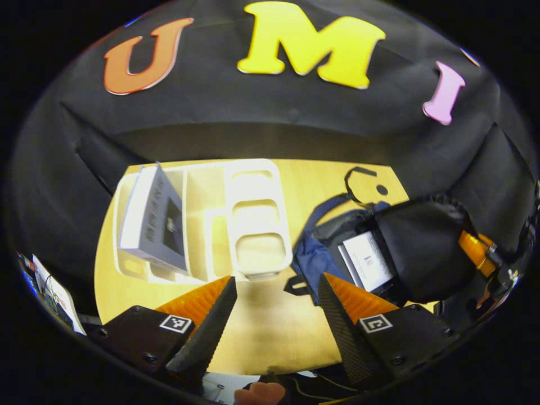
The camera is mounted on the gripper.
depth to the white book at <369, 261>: 14.1 inches
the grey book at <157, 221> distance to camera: 9.3 inches
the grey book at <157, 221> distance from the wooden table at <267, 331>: 13.4 inches
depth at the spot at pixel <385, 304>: 3.0 inches
